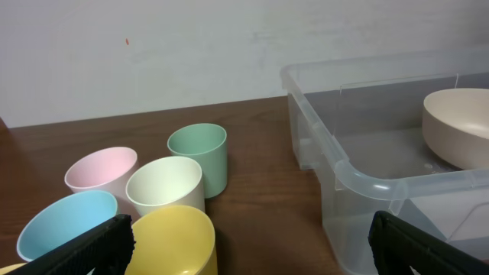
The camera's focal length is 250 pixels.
Relative to the jaws, the side-to-side position of the bowl at [455, 111] is 30 centimetres to the right.
I need to move sideways to line up with the yellow cup at [173, 231], and the move is 7 centimetres to the left.
In the gripper's frame, the yellow cup at [173, 231] sits relative to its pointing line, up or down, at 10 centimetres down.
